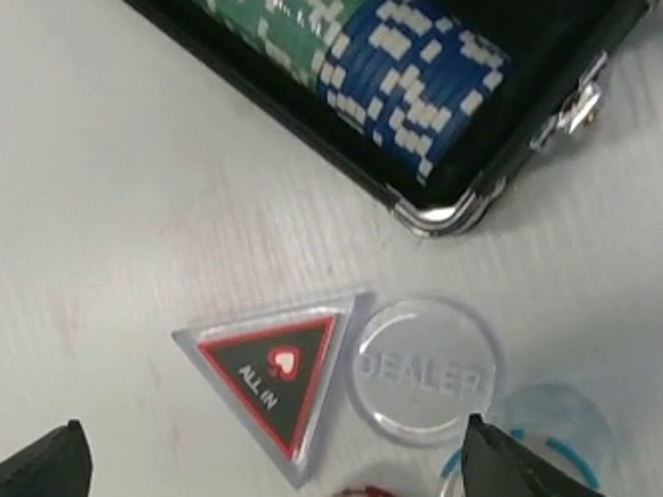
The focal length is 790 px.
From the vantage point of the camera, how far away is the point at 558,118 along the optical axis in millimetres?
210

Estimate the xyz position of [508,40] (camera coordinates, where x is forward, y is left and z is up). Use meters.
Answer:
(0.220, -0.047, 0.055)

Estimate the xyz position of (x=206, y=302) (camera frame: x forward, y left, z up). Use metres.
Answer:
(0.283, 0.045, -0.020)

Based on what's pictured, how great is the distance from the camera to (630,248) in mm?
236

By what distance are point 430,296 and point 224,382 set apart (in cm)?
7.8

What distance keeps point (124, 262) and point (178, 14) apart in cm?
9.5

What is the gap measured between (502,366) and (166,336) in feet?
0.40

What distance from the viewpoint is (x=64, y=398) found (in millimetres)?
306

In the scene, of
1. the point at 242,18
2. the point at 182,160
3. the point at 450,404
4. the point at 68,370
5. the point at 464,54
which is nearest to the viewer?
the point at 464,54

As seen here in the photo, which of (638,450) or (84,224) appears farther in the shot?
(84,224)

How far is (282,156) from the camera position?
27.2cm

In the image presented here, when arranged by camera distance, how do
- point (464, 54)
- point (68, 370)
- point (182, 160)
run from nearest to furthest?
point (464, 54) < point (182, 160) < point (68, 370)

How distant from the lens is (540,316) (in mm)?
245

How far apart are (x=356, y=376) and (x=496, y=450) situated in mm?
140

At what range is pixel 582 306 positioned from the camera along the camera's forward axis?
0.24 meters

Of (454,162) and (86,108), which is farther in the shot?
(86,108)

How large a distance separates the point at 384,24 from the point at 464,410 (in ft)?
0.40

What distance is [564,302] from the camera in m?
0.24

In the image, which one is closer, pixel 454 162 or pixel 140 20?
pixel 454 162

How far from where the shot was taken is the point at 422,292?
0.843ft

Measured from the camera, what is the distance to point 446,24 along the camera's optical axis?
0.21 m

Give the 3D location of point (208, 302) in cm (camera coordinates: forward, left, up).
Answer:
(28.3, 4.5, -2.0)

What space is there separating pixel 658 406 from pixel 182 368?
0.534 feet
